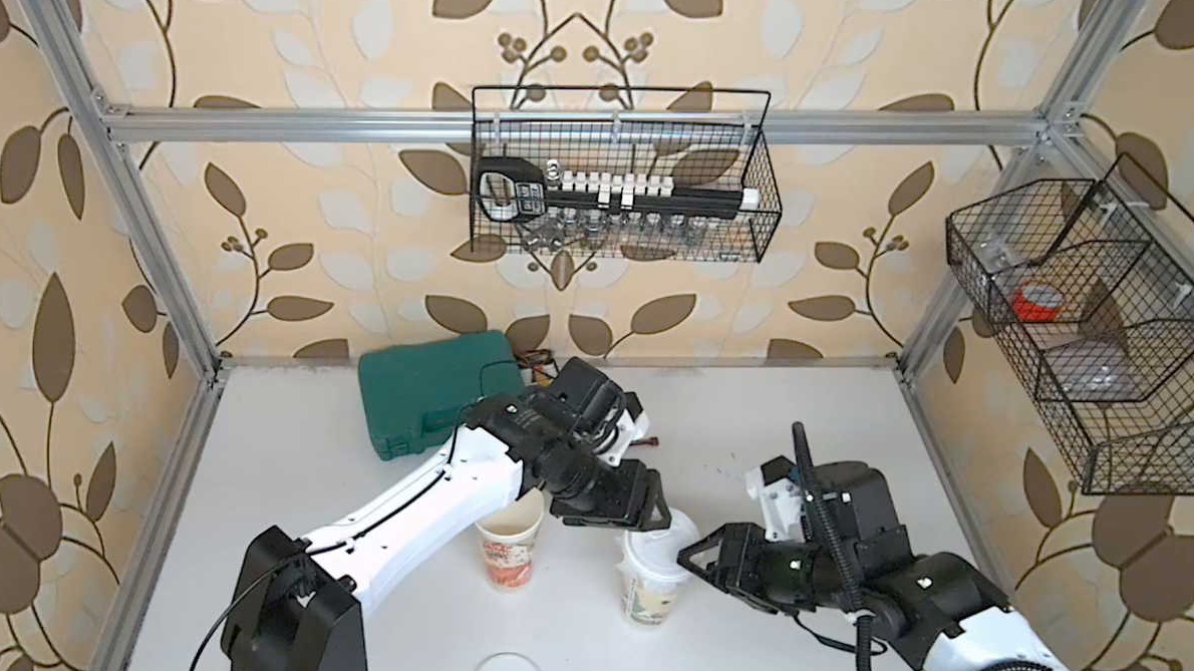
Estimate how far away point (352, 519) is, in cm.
53.3
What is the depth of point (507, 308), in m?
1.192
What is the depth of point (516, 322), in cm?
121.6
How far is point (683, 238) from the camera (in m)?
0.886
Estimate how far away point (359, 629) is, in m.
0.493
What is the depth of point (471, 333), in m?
1.217
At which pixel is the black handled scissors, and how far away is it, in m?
(509, 188), 0.862 m
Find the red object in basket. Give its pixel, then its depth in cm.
(1039, 303), 82.7 cm
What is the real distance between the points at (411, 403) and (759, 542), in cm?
61.3
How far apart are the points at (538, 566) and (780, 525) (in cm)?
36.7
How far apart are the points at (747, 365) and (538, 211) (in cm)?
54.6
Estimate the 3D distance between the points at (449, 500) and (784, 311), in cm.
84.5
